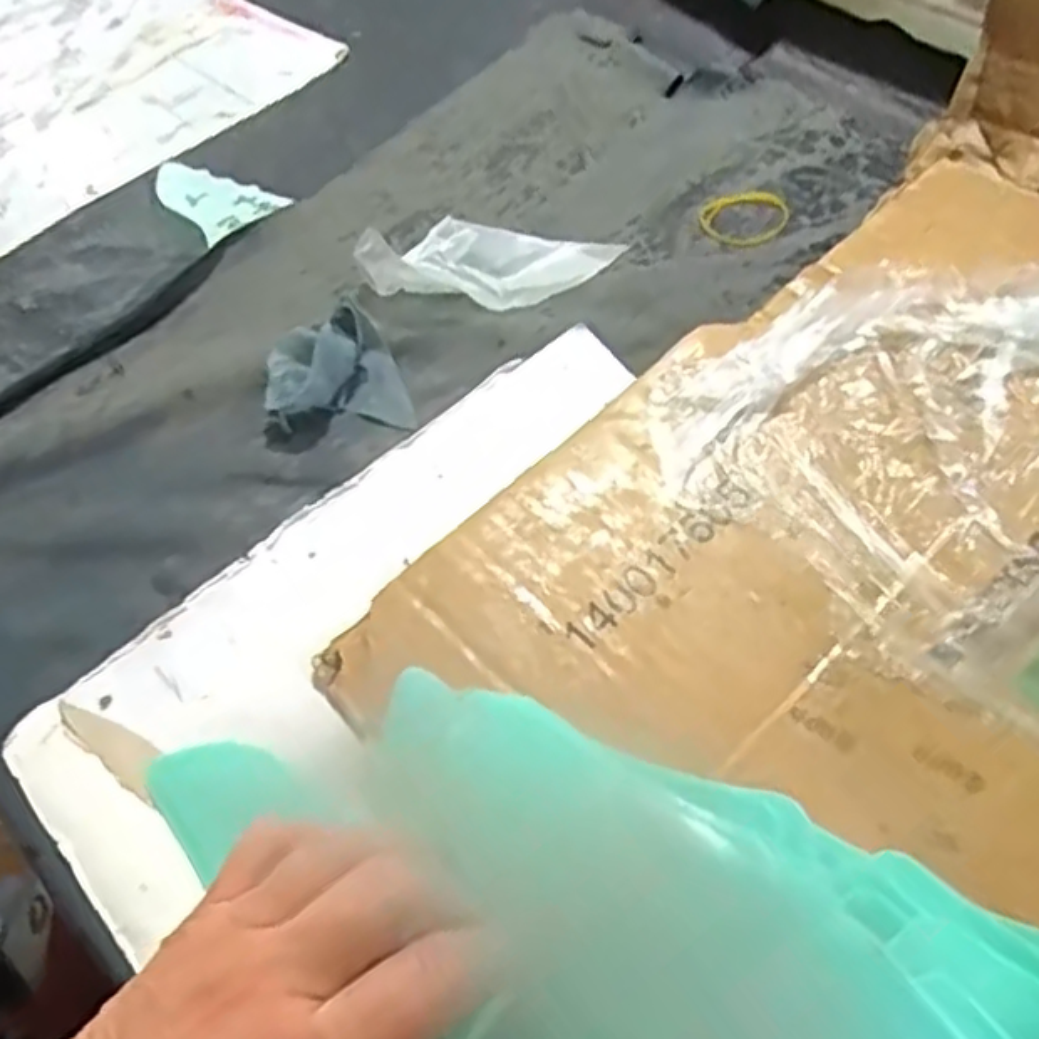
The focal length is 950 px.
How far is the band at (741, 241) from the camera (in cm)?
48.7
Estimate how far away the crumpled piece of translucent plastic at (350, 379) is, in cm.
43.6
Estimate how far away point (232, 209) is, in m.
0.523
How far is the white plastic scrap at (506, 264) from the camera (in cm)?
47.3
